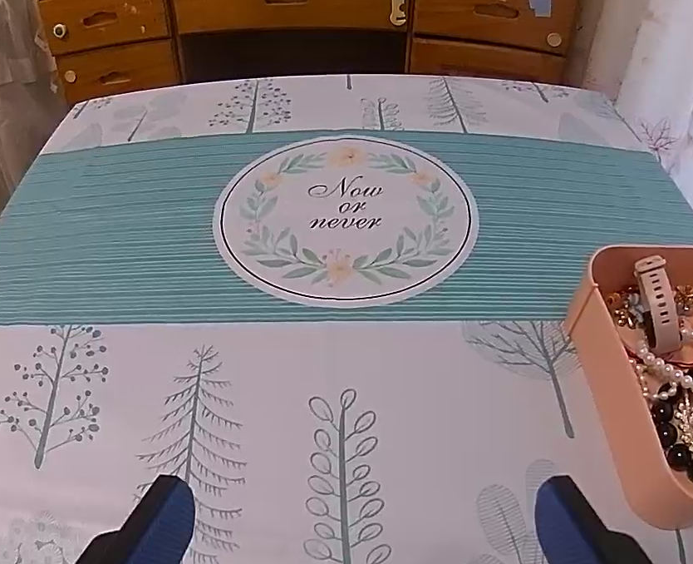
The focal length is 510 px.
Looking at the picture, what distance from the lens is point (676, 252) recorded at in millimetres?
307

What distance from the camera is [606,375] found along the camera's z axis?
266 mm

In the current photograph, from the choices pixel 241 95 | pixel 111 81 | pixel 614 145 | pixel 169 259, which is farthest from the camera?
pixel 111 81

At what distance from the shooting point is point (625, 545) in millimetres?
77

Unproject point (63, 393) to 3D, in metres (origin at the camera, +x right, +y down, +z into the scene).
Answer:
(-0.182, 0.067, 0.286)

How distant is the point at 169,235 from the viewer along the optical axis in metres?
0.381

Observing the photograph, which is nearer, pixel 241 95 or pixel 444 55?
pixel 241 95

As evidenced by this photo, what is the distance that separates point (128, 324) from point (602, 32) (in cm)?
93.3

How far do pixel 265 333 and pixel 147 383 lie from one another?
0.265 feet

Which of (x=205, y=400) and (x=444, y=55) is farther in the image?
(x=444, y=55)

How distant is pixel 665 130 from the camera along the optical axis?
2.122 feet

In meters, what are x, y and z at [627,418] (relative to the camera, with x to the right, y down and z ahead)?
(0.153, 0.071, 0.241)

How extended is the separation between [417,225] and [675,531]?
0.916ft

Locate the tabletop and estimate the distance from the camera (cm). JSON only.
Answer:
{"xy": [347, 396], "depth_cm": 28.6}

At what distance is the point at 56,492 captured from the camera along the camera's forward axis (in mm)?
241

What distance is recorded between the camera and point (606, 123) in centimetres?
51.7

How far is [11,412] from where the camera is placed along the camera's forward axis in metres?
0.276

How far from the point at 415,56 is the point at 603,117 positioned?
1.893ft
